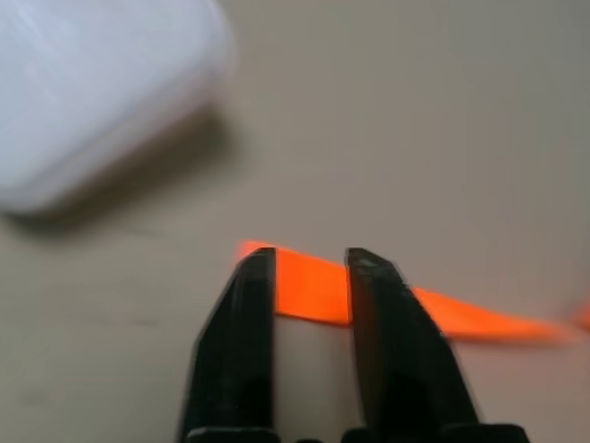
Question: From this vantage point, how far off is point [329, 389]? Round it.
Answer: 13 cm.

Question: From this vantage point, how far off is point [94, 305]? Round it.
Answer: 12 cm.

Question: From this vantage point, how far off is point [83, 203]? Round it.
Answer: 13 cm.

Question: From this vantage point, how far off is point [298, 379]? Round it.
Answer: 13 cm.

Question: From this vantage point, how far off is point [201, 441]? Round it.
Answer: 6 cm.

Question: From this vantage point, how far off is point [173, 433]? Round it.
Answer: 11 cm.

